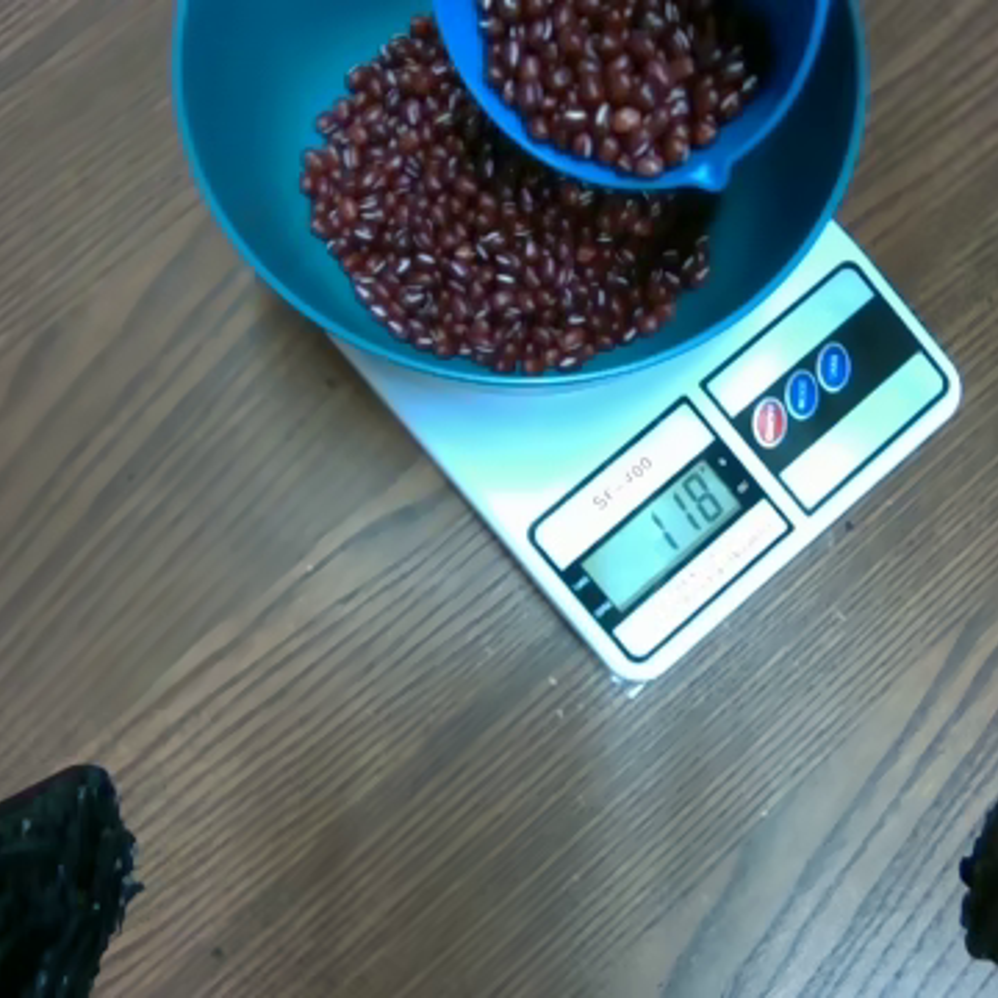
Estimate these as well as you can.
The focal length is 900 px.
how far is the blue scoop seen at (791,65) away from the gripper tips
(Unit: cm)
19.2 cm.
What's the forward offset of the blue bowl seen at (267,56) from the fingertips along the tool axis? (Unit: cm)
20.6 cm.
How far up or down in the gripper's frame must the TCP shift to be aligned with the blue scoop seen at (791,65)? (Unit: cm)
7.2 cm up.
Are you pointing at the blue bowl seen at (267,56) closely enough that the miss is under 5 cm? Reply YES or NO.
NO.
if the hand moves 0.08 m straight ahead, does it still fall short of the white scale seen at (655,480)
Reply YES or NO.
YES.
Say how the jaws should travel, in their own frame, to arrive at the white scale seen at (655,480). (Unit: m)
0.027 m right, 0.047 m down and 0.188 m forward.
